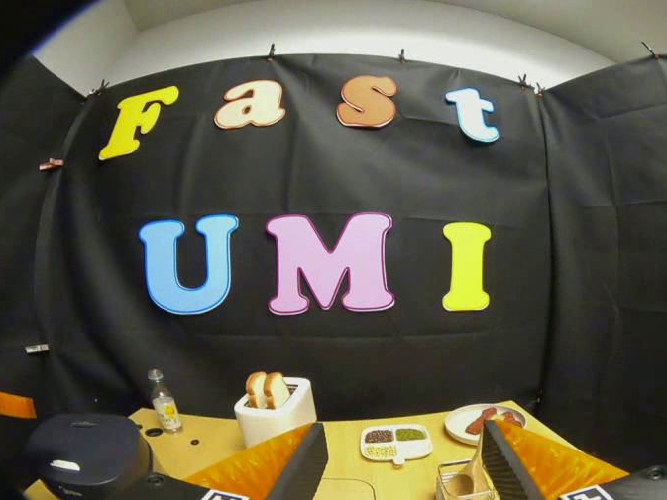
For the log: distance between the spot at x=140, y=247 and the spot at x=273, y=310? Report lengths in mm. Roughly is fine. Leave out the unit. 498
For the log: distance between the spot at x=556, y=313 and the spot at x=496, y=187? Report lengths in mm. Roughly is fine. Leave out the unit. 570
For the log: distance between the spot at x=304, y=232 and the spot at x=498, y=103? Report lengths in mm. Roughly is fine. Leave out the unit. 993
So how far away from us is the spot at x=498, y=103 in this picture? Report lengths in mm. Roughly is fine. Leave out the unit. 1071
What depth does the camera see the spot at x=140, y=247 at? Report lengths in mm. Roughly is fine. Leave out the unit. 876
